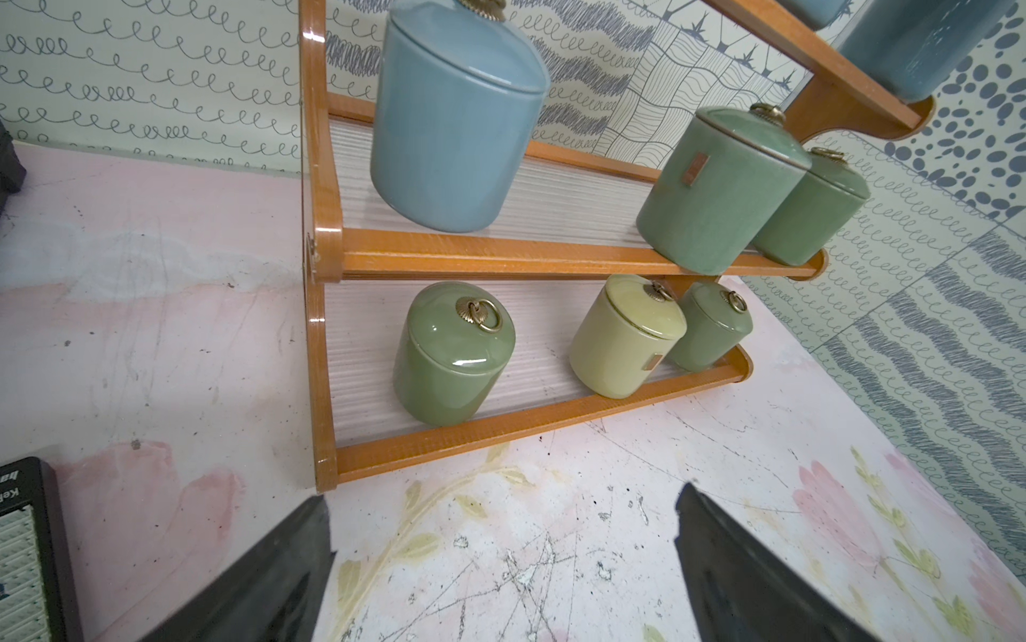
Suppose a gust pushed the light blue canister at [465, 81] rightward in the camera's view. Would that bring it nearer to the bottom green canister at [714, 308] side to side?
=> yes
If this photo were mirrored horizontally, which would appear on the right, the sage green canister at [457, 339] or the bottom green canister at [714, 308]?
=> the sage green canister
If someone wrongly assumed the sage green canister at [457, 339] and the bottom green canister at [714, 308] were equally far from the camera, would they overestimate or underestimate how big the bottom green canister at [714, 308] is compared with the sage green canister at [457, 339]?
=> underestimate
